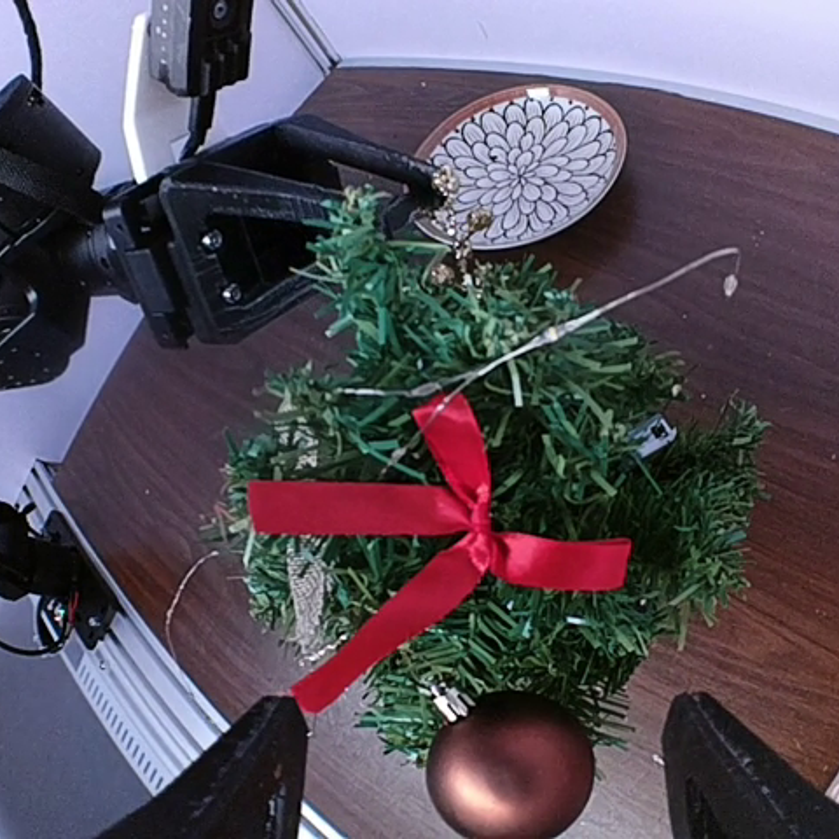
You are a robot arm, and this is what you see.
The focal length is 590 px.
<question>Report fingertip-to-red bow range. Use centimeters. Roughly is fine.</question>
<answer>6</answer>
